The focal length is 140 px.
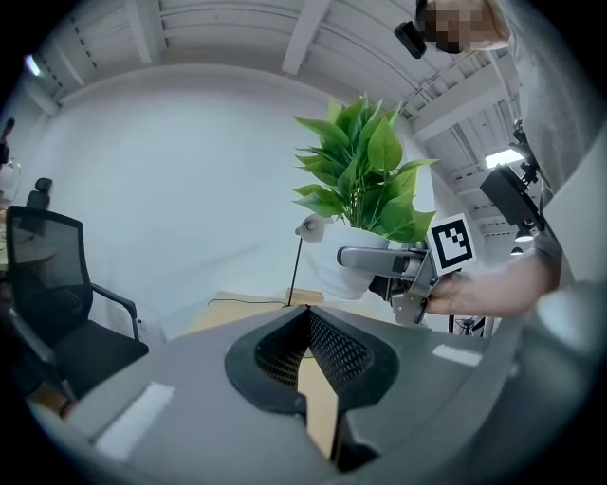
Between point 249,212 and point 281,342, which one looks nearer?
point 281,342

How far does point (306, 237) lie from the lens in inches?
22.50

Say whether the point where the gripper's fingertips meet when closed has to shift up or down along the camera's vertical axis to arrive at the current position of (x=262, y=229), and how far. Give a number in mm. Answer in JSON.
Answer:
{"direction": "up", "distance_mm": 120}

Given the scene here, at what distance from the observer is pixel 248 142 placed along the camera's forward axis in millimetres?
807

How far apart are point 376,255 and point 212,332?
17.2 centimetres

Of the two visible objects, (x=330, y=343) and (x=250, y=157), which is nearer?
(x=330, y=343)

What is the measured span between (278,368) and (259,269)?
2.583ft

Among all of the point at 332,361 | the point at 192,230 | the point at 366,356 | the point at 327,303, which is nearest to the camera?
the point at 366,356

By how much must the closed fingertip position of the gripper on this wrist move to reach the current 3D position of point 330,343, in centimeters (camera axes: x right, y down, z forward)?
(0.8, 1.1, -3.3)

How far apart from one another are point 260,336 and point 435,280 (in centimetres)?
20.1

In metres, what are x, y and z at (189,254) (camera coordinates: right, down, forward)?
(-0.655, 0.076, 0.679)

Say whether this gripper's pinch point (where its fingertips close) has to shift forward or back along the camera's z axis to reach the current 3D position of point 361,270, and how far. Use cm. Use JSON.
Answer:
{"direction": "forward", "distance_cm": 5.8}

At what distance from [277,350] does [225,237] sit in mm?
819

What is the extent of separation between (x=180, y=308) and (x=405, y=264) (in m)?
1.05

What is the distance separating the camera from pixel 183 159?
0.66 m

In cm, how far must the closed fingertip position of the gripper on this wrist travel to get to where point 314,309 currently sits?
1.1

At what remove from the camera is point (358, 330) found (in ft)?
0.23

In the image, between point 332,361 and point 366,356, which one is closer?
point 366,356

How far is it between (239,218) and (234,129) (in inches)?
25.24

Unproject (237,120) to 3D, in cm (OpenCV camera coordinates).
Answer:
(-47.6, -84.9, 77.6)

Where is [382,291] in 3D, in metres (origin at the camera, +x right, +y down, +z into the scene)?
(0.131, 0.085, 0.217)

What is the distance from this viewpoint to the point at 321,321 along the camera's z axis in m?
0.09

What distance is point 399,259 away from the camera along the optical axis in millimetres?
154

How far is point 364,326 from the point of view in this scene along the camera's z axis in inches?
2.98

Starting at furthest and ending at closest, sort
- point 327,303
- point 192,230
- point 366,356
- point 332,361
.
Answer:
1. point 327,303
2. point 192,230
3. point 332,361
4. point 366,356

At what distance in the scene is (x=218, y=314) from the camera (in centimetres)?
48.1

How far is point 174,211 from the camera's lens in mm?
652
